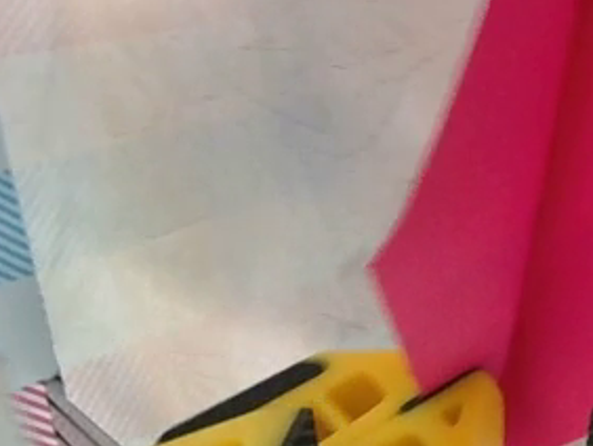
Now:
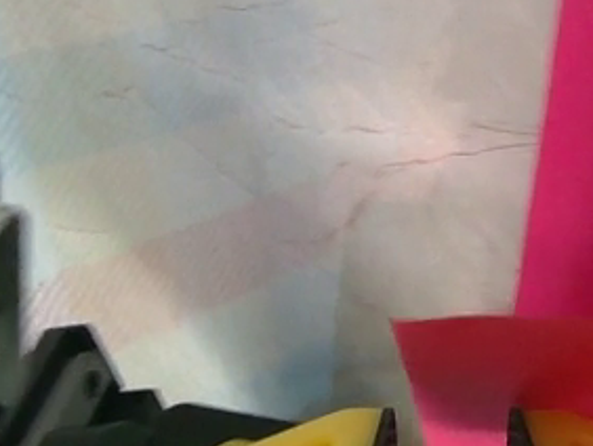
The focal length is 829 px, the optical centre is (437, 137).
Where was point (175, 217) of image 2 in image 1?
[260, 178]
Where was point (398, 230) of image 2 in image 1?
[418, 113]
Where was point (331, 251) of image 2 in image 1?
[375, 150]
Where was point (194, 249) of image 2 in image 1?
[274, 198]
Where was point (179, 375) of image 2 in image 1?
[261, 321]
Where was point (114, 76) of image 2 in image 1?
[213, 82]
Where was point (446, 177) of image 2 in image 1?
[444, 63]
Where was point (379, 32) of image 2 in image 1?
out of view
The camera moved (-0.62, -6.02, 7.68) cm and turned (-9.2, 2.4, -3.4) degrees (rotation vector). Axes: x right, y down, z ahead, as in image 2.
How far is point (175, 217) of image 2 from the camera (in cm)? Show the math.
Same point in image 1: (260, 178)
Lens distortion: small
With the camera's turn undone = (260, 178) rotated by (9.2, -2.4, 3.4) degrees = (224, 32)
Disparity in y = 32 - 217 = -185 px
Pixels from centre = 32 - 137 = -105 px
Depth = (focal length * move down - pixels from centre * move ahead) / disparity = (829 * (-6.02) - (-105) * 7.68) / (-185) = (-4990.58 - (-806.4)) / (-185) = -4184.18 / (-185) = 22.6 cm
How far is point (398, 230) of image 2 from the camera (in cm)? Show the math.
Same point in image 1: (418, 113)
Lens distortion: small
With the camera's turn undone = (418, 113) rotated by (9.2, -2.4, 3.4) degrees = (388, -24)
Disparity in y = -24 - 230 = -254 px
Pixels from centre = -24 - 137 = -161 px
Depth = (focal length * move down - pixels from centre * move ahead) / disparity = (829 * (-6.02) - (-161) * 7.68) / (-254) = (-4990.58 - (-1236.48)) / (-254) = -3754.1 / (-254) = 14.8 cm
